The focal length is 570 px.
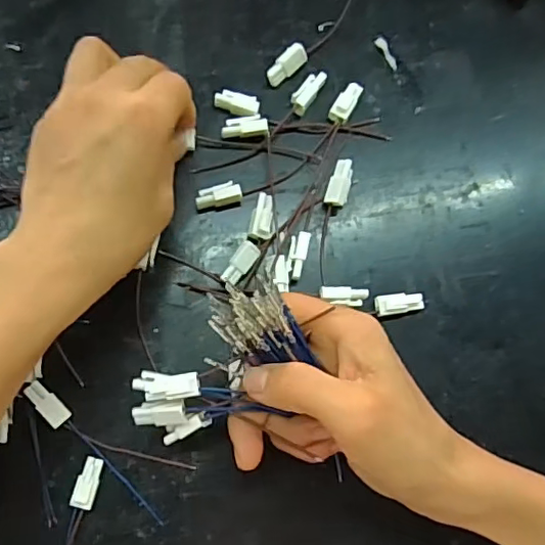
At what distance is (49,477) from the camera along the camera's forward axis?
0.897ft

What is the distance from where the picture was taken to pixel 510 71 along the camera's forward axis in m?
0.372

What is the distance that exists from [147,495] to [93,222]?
14.0 cm

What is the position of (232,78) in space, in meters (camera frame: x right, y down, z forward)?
(-0.024, -0.110, 0.346)

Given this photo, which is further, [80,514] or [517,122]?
[517,122]

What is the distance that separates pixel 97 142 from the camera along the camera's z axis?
0.797ft

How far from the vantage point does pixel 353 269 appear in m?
0.323

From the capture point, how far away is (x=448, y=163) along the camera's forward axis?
1.140 feet

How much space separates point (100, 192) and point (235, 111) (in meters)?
0.122

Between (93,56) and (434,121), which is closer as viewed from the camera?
(93,56)

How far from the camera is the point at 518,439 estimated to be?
30.6cm

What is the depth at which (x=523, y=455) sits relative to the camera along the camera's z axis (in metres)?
0.303

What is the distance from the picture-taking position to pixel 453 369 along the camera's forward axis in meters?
0.314

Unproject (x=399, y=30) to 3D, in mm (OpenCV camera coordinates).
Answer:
(74, -142, 368)

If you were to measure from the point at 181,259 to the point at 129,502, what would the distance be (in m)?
0.131

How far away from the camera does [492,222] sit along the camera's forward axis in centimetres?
33.9

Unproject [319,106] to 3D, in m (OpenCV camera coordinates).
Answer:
(0.026, -0.094, 0.349)

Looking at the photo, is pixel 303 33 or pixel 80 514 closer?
pixel 80 514

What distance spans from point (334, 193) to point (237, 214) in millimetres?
55

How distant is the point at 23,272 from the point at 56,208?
0.031 meters

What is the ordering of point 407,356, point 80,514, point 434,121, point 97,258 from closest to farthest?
point 97,258, point 80,514, point 407,356, point 434,121

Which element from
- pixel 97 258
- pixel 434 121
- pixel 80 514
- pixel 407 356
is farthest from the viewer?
pixel 434 121

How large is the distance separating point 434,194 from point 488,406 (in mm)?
122
